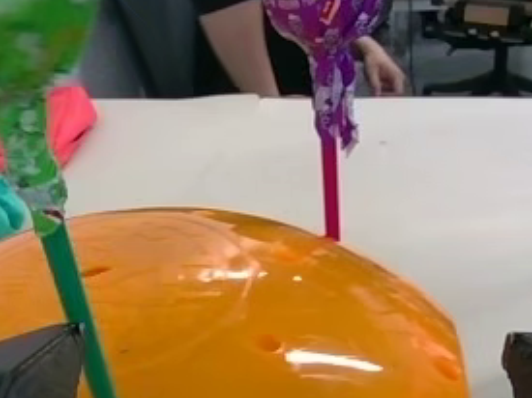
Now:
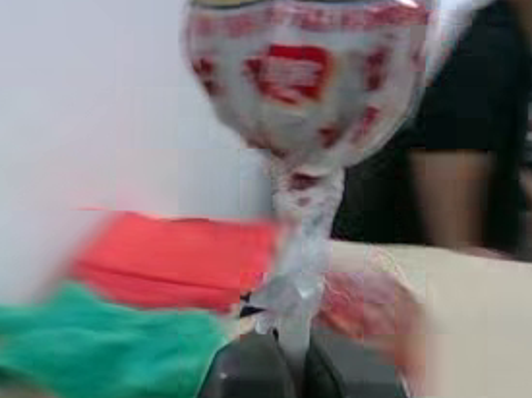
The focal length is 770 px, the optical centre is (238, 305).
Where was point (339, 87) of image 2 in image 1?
moved
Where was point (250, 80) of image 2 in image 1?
moved
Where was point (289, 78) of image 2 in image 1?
moved
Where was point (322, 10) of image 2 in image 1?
moved
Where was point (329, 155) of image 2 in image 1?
moved
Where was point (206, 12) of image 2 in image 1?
moved
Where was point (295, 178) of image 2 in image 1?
moved
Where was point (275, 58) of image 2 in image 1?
moved
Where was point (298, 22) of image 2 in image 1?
moved
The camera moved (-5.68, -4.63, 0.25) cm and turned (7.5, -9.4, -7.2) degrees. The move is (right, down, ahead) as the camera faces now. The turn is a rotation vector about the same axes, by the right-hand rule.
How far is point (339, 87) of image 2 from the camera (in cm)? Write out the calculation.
Same point in image 1: it moved, so can't triangulate
Estimated depth ≈ 9.4 cm
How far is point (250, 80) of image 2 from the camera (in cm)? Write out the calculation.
Same point in image 1: it moved, so can't triangulate
Estimated depth ≈ 9.6 cm
